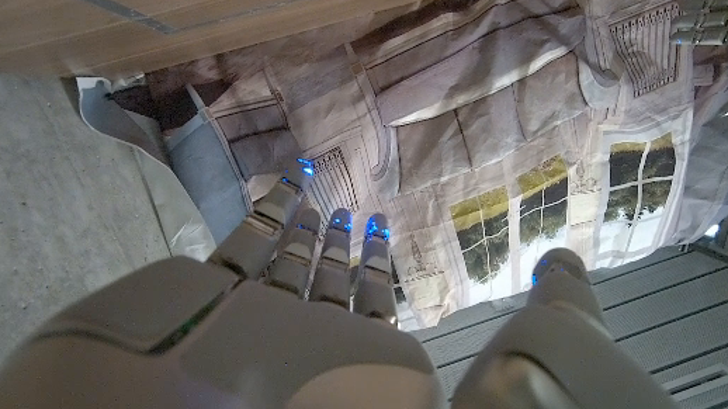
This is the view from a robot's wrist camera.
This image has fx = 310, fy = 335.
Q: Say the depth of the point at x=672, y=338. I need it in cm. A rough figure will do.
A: About 155 centimeters from the camera.
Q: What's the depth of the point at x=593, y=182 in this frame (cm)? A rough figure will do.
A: 93 centimeters from the camera.
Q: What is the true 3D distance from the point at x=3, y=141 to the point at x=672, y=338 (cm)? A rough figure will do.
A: I get 243 centimeters.
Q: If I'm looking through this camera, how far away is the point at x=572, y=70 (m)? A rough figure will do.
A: Estimated at 0.81 meters.
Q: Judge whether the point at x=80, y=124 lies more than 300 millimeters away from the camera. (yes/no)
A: Yes.
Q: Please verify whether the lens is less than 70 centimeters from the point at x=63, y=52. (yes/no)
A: Yes.
